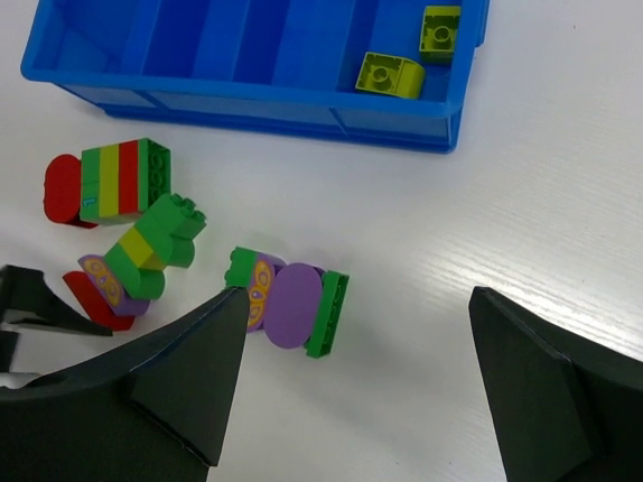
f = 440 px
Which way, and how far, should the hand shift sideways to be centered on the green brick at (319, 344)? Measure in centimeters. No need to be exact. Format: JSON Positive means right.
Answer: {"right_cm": -3}
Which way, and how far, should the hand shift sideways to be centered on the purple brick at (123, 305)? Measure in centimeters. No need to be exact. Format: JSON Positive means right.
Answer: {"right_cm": -19}
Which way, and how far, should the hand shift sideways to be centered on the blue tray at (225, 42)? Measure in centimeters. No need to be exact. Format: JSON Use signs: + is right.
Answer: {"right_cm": -12}
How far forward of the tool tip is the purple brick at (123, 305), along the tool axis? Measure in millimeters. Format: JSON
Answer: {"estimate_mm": 108}
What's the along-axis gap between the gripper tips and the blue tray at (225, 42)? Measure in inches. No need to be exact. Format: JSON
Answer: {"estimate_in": 12}
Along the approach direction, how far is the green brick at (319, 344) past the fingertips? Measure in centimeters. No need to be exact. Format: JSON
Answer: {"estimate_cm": 6}
